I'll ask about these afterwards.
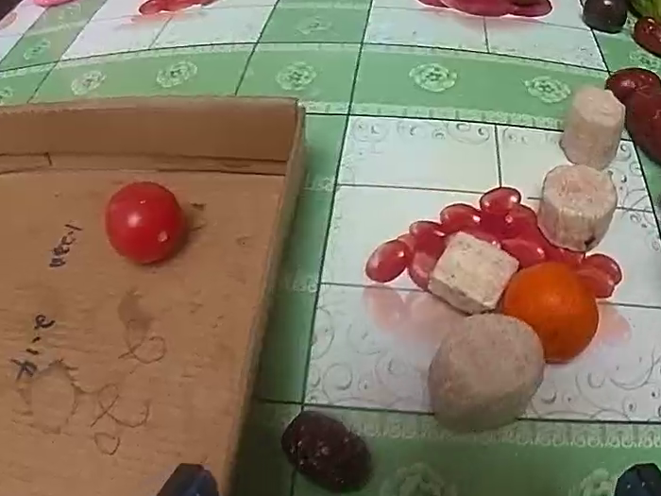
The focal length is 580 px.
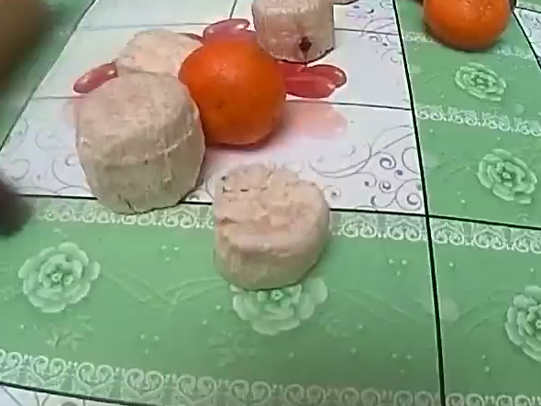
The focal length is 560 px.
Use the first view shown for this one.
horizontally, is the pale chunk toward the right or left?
right
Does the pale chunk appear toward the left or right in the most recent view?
left
